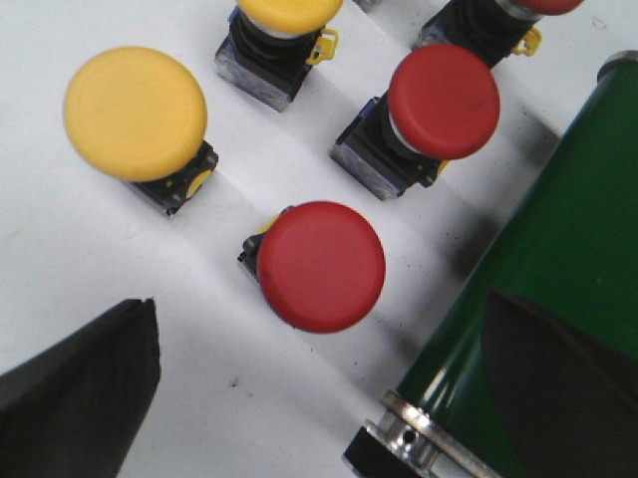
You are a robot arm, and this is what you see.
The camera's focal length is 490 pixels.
The depth of the yellow button at <136, 115> is 0.136 metres.
Side to side, the width of the red button at <320, 259> is about 0.037 metres.
